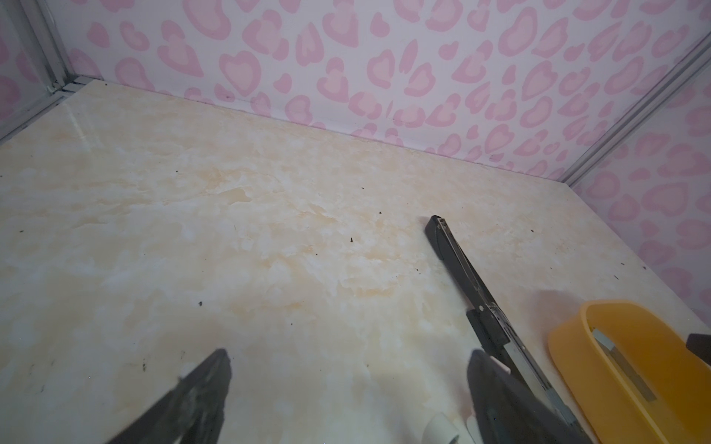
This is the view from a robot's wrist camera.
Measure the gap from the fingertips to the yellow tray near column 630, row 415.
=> 332 mm
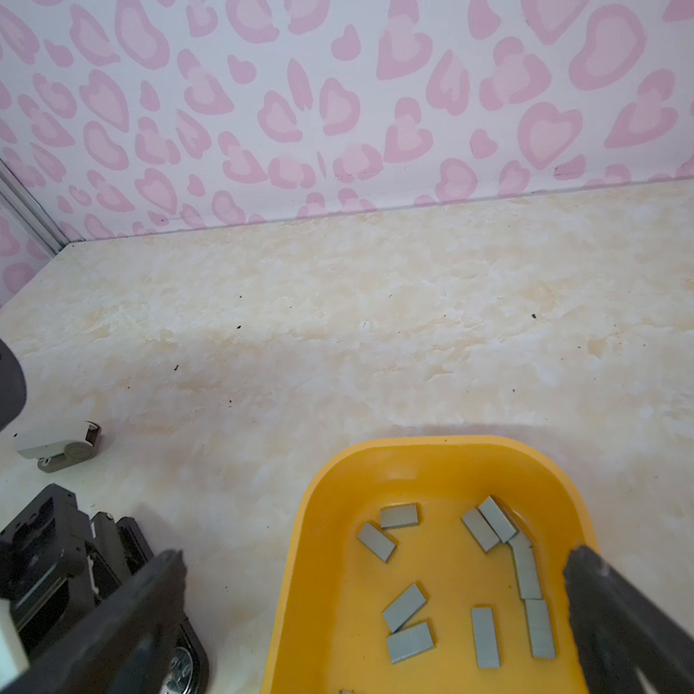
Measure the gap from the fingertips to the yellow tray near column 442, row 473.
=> 181 mm
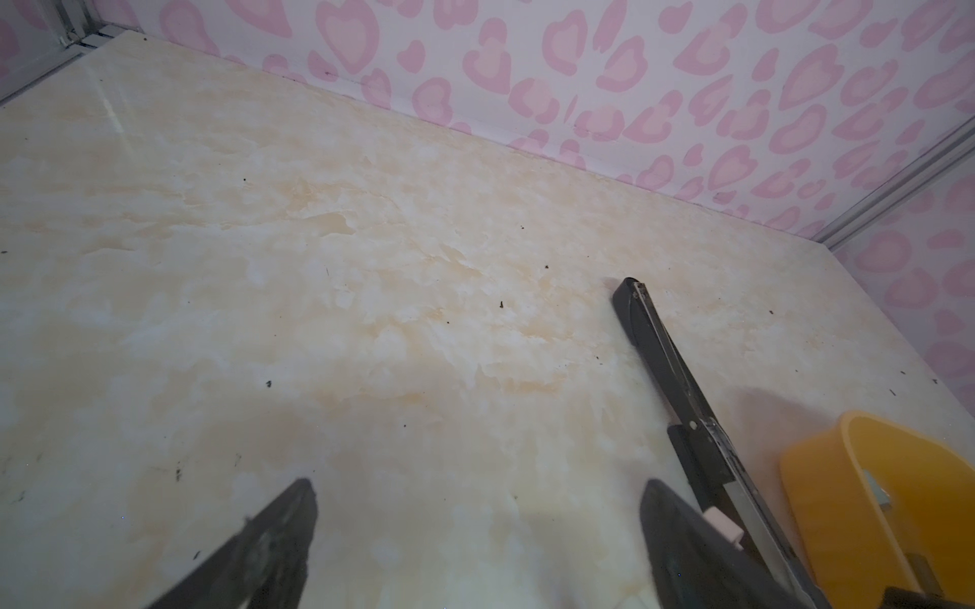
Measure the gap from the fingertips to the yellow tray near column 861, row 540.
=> 312 mm
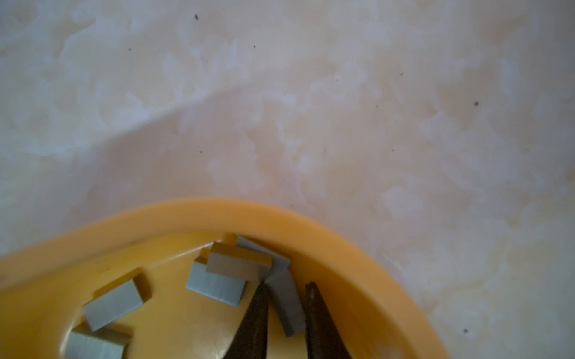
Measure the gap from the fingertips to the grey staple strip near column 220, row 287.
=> 29 mm
